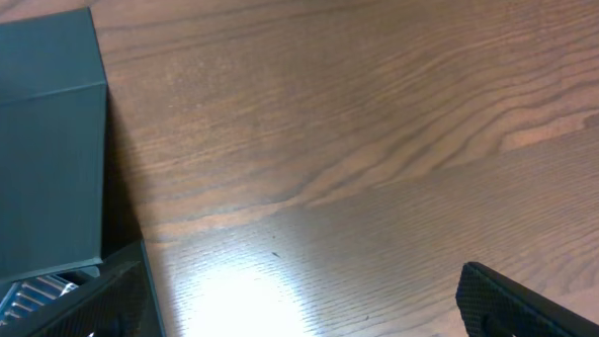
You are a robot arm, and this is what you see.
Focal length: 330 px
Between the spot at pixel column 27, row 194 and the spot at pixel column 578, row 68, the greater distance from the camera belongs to the spot at pixel column 578, row 68.
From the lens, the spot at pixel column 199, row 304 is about 36 cm away.
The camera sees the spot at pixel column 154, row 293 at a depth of 35 cm.
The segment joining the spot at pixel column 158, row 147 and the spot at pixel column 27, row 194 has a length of 12 cm.
